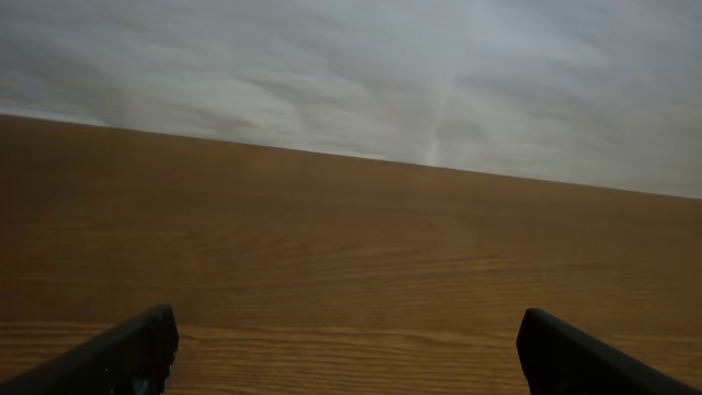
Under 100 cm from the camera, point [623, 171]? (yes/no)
Yes
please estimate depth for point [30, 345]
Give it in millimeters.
254 mm
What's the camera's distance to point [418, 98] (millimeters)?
610 mm
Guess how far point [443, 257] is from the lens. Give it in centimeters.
43.2 cm
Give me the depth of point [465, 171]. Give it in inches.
27.0 in
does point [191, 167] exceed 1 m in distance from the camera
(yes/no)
No
